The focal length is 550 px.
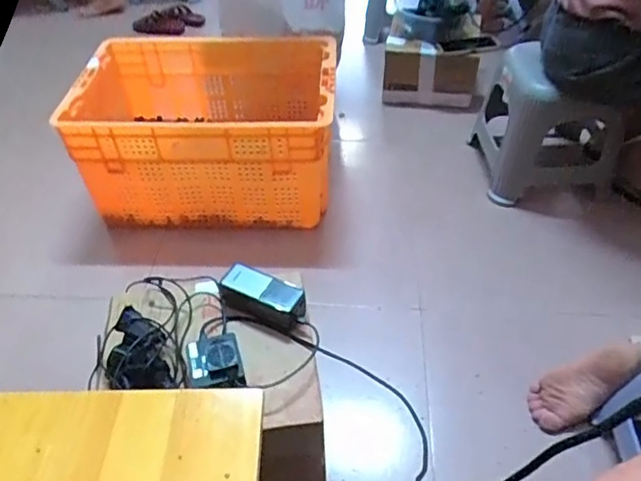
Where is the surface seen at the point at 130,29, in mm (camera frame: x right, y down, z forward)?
(-691, -766, 1998)

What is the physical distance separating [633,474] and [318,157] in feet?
2.89

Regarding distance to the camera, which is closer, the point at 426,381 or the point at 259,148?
the point at 426,381

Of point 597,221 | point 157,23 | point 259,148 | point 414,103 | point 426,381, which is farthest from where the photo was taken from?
point 157,23

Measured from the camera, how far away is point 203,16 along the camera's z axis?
2.31 meters

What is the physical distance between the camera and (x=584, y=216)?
4.432 ft

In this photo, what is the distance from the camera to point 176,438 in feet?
1.46

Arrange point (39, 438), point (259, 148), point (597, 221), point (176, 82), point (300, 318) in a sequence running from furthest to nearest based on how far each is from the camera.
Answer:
point (176, 82), point (597, 221), point (259, 148), point (300, 318), point (39, 438)

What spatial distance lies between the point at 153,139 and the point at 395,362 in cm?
67.6

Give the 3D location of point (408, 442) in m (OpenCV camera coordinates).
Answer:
(0.155, 0.354, 0.965)

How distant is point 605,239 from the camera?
1348 mm

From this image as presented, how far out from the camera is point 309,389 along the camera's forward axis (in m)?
0.75

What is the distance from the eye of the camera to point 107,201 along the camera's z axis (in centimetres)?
127.9

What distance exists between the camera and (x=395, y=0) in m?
2.00

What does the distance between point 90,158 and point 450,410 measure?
897mm

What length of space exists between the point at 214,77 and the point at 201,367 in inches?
37.59

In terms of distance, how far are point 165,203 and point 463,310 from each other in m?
0.77

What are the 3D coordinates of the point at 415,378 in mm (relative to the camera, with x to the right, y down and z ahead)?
(176, 258, 1024)

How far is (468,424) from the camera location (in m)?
0.97

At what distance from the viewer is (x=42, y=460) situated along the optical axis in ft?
1.43

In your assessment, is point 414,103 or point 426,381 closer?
point 426,381

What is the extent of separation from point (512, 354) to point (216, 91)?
3.456ft

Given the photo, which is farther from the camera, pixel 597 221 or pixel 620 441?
pixel 597 221
